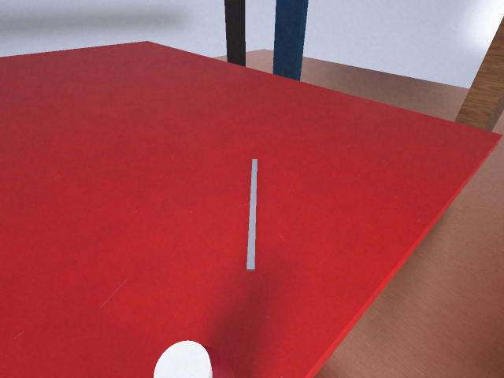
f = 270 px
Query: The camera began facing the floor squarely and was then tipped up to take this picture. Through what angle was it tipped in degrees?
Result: 54 degrees.
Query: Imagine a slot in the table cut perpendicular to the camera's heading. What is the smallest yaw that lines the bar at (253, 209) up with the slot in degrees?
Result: 88 degrees.
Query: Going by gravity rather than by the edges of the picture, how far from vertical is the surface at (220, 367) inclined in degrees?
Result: 34 degrees.
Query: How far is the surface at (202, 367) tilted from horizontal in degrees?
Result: 0 degrees.
